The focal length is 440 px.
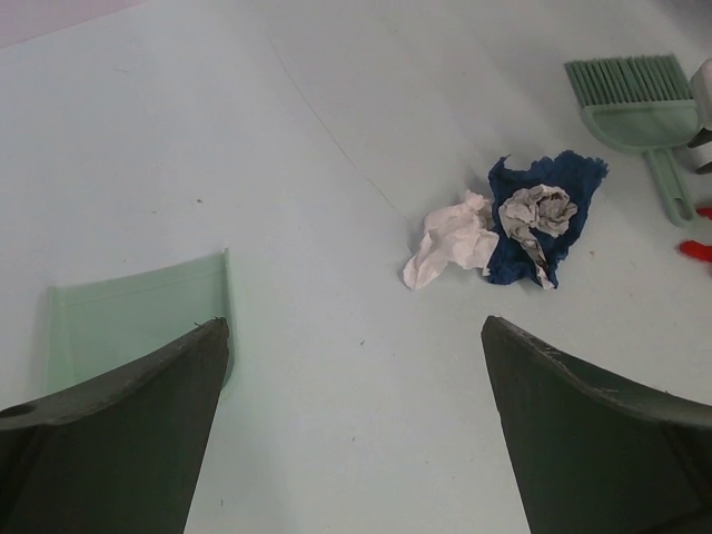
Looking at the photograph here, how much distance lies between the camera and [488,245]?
354 millimetres

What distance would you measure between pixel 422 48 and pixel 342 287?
271mm

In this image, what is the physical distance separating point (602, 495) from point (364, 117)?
15.20 inches

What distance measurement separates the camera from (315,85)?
0.424 m

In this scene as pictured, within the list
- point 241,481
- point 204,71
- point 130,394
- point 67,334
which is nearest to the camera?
point 130,394

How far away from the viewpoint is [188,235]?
1.200ft

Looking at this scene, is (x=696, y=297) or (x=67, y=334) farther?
(x=696, y=297)

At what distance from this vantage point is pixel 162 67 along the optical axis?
42.3 centimetres

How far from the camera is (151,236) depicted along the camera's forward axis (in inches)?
14.32

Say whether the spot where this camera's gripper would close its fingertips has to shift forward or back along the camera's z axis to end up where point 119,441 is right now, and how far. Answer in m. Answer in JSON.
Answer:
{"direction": "back", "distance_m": 0.064}

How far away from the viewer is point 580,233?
36.5 centimetres

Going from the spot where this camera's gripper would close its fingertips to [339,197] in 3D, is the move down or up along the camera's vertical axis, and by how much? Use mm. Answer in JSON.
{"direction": "up", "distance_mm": 82}

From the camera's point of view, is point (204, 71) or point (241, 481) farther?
point (204, 71)

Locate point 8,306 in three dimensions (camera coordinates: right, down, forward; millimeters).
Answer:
(-276, 28, 338)

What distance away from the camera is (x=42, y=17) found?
416 millimetres

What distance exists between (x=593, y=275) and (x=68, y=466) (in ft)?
1.279

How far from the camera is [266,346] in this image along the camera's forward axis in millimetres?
337

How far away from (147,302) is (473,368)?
0.864ft

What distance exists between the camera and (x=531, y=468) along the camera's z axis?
111mm

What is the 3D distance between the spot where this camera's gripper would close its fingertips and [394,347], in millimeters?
199

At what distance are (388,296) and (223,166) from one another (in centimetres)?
18.9

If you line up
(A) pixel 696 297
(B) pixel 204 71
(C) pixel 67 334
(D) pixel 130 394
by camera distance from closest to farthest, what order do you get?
1. (D) pixel 130 394
2. (C) pixel 67 334
3. (A) pixel 696 297
4. (B) pixel 204 71

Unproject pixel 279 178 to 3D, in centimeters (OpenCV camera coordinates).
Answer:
(-7.1, -8.2, 38.7)

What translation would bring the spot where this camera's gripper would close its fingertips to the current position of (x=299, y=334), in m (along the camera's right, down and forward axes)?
(-0.045, 0.032, 0.192)

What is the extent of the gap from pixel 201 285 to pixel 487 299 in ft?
0.767

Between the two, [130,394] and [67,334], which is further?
[67,334]

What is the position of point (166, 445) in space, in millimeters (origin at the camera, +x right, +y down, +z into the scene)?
(-47, 43, 105)
